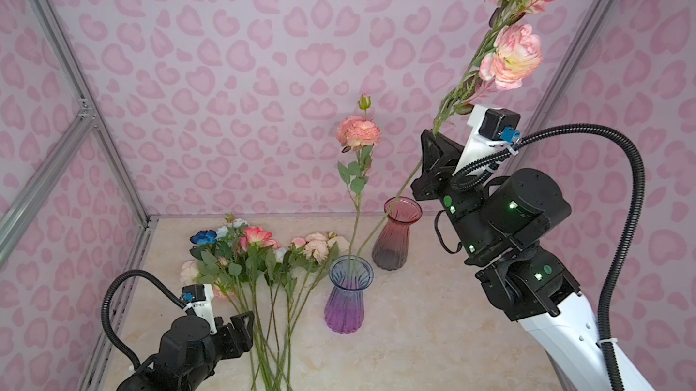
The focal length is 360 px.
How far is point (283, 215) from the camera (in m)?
1.242
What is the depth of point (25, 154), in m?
0.749
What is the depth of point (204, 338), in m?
0.523
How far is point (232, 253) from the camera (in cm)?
107.0
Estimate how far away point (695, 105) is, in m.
0.634
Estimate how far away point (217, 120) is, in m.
1.007
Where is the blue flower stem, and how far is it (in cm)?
(201, 237), 104.5 cm
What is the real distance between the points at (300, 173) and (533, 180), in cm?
80.4
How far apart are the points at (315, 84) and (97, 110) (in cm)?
57.7
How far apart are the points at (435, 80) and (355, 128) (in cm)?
34.8
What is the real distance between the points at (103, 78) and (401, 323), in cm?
99.7
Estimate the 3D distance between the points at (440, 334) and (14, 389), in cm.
97.2
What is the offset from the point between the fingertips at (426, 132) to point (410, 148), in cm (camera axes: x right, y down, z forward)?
-2.2, 2.3, 0.5
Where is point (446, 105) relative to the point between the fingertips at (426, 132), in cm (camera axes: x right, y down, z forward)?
1.1, -2.3, -4.5
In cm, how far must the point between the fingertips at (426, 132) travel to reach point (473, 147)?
10.8
